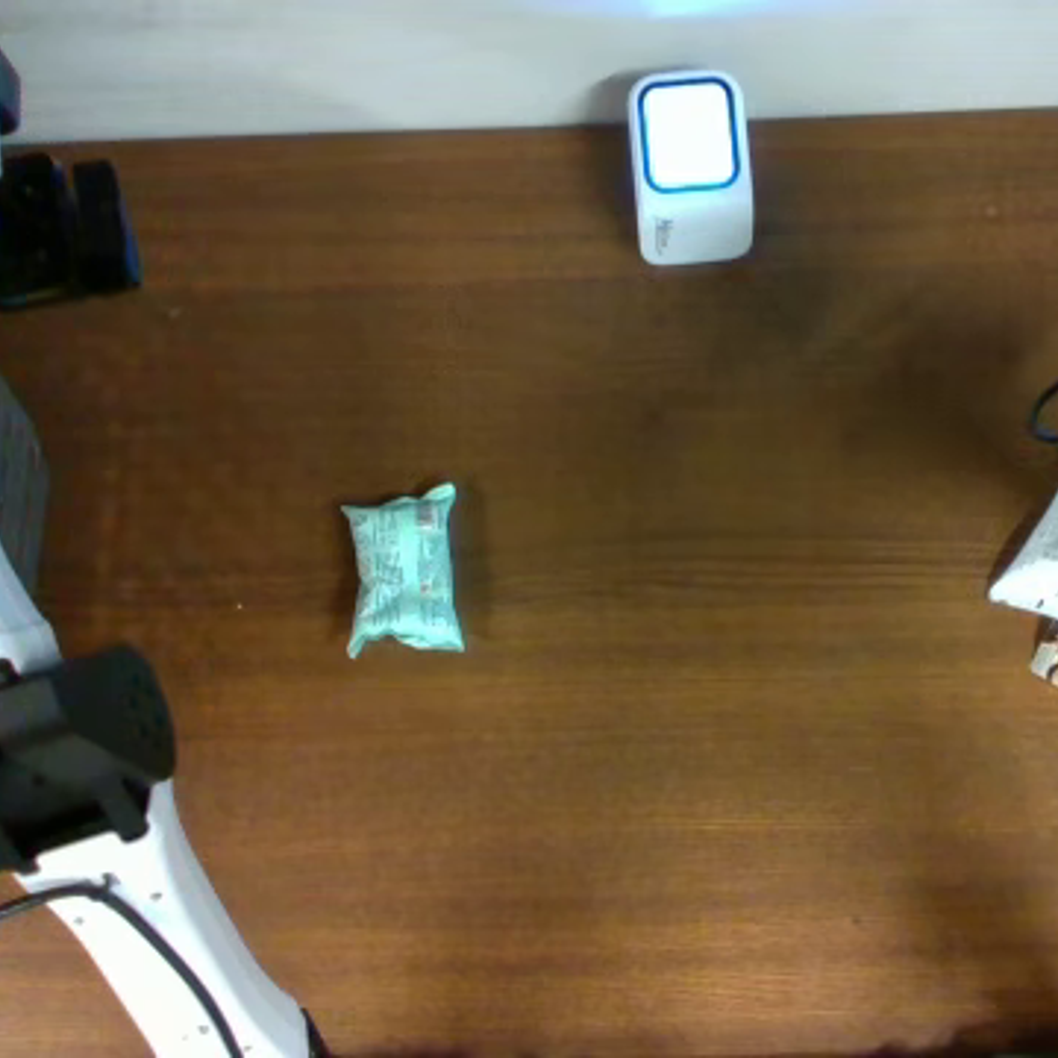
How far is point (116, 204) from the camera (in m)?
0.666
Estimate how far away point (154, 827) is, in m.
0.578
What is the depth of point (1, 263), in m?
0.635
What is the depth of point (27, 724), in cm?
47.9
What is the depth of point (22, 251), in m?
0.645
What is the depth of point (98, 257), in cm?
66.6
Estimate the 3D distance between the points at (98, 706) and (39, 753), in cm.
2.8
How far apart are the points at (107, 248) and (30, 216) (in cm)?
3.7
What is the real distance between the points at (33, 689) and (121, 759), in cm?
5.8
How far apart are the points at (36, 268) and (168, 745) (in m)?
0.244
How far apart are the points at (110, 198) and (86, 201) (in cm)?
1.2
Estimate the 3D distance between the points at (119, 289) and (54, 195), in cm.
5.2
